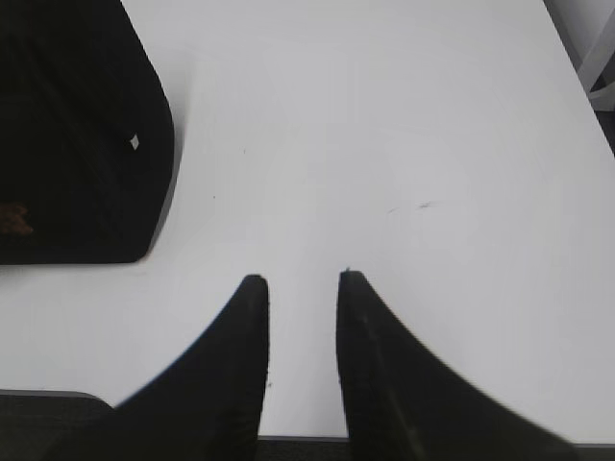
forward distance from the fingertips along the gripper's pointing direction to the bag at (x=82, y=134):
7 inches.
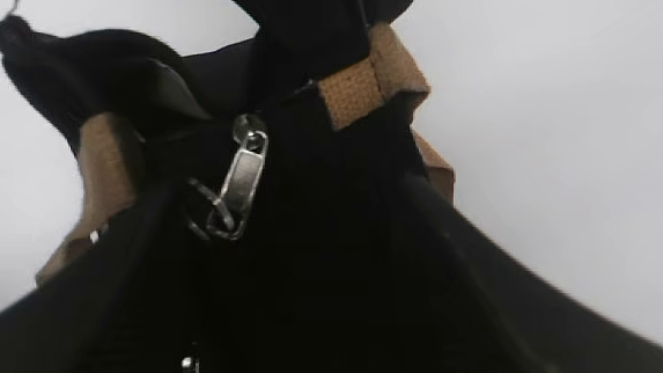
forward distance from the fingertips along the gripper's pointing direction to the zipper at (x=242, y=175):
1 inch.
